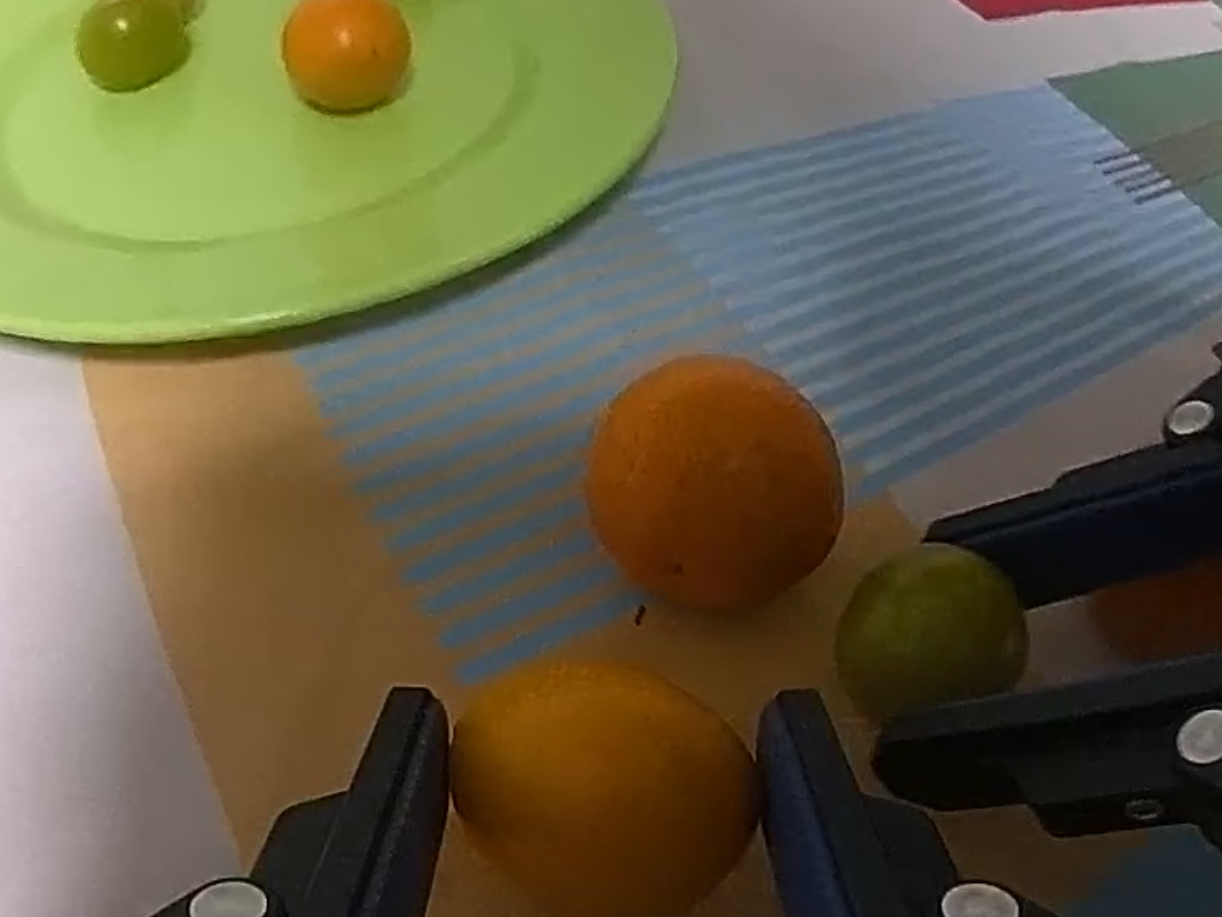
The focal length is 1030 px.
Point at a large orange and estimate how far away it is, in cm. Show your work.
Location: (717, 479)
Opposite edges: (635, 380), (792, 590)
Span in the image = √((792 − 635)² + (590 − 380)²) = 262 px
Actual span ≈ 3.9 cm
Distance = focal length × actual span / span in the image = 1030 × 3.9 / 262 = 15.3 cm
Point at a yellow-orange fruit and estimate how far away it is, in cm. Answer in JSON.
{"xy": [605, 786], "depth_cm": 10.9}
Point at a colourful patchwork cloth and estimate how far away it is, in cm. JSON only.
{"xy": [782, 124], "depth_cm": 25.8}
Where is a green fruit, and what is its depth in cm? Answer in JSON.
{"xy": [927, 632], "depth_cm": 13.2}
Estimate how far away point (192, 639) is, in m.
0.154
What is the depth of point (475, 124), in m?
0.235
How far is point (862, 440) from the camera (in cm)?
19.3
